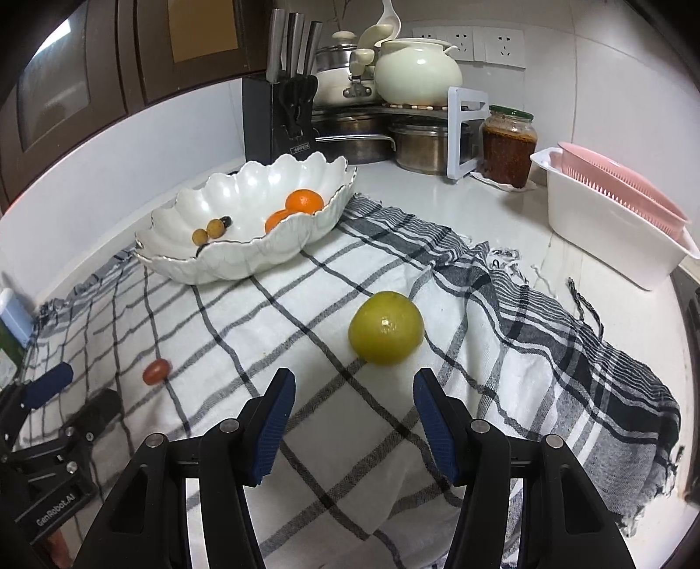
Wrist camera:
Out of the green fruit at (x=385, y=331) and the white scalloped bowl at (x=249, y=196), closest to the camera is the green fruit.
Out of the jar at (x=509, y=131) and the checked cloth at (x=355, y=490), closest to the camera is the checked cloth.
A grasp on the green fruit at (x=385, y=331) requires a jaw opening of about 4.6 centimeters.
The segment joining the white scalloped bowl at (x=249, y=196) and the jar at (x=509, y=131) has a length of 43.5 centimeters.
